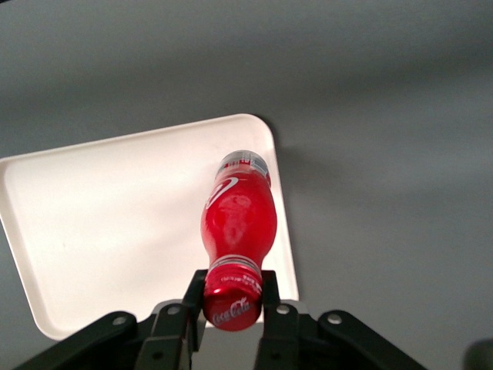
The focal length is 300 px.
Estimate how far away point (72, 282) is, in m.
0.407
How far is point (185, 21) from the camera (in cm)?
33.0
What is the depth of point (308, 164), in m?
0.350
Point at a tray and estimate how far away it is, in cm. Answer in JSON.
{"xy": [100, 216], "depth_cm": 38.4}
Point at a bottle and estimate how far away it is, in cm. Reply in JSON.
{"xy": [239, 223], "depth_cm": 17.4}
